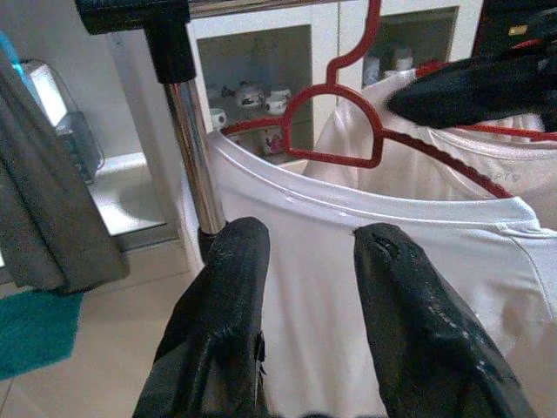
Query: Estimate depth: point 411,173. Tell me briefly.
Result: Around 42.4 cm.
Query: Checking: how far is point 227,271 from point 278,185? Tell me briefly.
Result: Approximately 25.6 cm.
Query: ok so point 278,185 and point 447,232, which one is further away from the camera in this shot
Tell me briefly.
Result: Point 278,185 is further away.
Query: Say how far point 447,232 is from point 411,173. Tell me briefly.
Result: Estimated: 17.2 cm.
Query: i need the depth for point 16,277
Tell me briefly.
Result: About 114.3 cm from the camera.
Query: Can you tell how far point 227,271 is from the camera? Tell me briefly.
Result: Close to 7.3 cm.
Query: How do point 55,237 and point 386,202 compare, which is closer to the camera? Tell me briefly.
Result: Point 386,202 is the nearer one.
